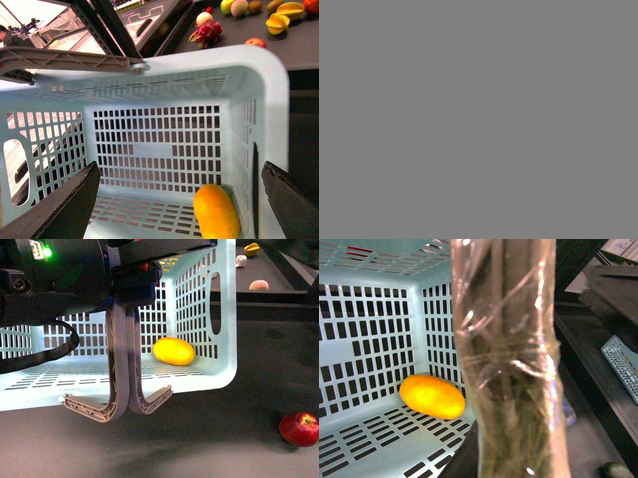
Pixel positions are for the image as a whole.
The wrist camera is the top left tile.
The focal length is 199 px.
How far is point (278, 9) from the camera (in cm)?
79.7
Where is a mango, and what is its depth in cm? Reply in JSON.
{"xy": [215, 211], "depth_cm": 29.5}
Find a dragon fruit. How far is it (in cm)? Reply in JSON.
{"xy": [207, 32], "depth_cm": 92.9}
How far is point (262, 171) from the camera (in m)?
0.10
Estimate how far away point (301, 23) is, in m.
0.76
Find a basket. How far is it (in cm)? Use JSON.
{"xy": [150, 150], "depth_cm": 42.0}
